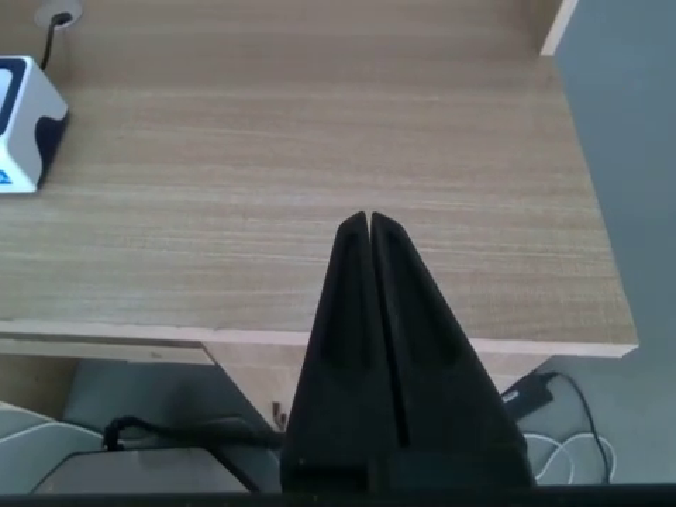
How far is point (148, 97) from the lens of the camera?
0.468m

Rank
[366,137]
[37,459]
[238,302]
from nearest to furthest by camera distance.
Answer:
[238,302]
[366,137]
[37,459]

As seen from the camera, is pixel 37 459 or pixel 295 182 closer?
pixel 295 182

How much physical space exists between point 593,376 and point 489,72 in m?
0.806

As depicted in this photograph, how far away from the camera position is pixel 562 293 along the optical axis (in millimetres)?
377

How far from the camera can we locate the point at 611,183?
1.267 metres

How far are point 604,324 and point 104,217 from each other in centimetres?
42.1

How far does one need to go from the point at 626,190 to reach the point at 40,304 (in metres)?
1.377

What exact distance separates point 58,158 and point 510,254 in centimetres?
42.1

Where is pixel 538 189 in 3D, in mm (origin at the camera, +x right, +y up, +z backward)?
(184, 59, -424)

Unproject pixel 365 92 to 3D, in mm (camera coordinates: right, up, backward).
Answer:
(29, 168, -479)

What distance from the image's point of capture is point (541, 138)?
45.5 centimetres

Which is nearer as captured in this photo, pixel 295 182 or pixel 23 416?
pixel 295 182

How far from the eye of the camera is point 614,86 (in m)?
1.473

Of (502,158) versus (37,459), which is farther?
(37,459)

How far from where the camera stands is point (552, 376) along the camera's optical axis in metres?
1.054

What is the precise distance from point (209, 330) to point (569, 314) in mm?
284

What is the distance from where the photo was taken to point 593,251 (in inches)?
15.39

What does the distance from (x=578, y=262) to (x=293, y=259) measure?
0.237m

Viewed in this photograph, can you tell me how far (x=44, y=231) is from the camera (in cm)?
38.2

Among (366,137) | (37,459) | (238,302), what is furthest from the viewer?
(37,459)

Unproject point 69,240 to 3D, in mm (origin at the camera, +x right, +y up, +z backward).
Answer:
(-225, 11, -378)

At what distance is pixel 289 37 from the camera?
20.68 inches
